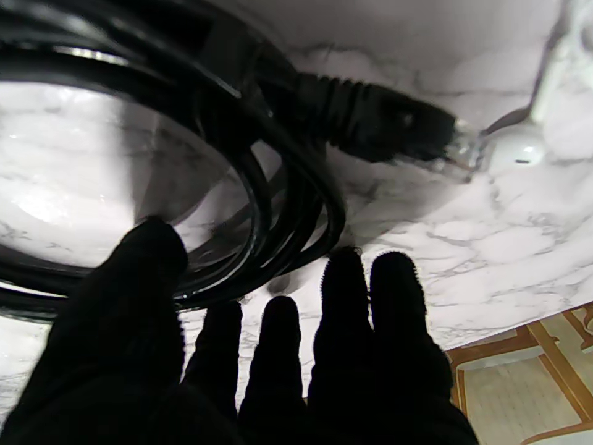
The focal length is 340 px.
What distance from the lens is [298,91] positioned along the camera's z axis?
0.203 ft

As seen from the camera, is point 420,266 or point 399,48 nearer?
point 399,48

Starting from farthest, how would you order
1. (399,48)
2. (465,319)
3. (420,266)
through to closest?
(465,319) > (420,266) > (399,48)

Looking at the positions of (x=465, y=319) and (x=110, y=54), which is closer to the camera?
(x=110, y=54)

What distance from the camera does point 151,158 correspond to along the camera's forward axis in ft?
0.30

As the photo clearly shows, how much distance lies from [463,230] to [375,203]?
0.181 feet

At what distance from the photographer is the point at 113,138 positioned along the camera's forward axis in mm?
85

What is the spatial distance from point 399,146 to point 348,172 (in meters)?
0.04

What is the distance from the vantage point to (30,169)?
8.7 cm

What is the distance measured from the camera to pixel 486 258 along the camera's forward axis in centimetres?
18.9

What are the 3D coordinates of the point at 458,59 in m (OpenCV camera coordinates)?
(0.039, -0.040, 0.088)

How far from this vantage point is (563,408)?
46.1 centimetres

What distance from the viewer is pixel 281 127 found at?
0.221 ft

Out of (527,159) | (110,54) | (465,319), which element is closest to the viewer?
(110,54)

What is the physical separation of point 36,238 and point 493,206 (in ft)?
0.57

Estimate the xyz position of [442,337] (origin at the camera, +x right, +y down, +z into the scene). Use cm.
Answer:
(13.3, 10.6, 31.7)

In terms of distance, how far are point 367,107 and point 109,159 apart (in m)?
0.07

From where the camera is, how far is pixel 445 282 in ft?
0.68

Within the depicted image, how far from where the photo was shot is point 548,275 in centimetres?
22.9

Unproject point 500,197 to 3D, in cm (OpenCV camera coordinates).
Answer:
(8.1, -1.0, 14.2)

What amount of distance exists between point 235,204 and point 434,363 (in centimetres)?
7.7

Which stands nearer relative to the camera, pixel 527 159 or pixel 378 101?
pixel 378 101

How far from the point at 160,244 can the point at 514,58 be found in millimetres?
102
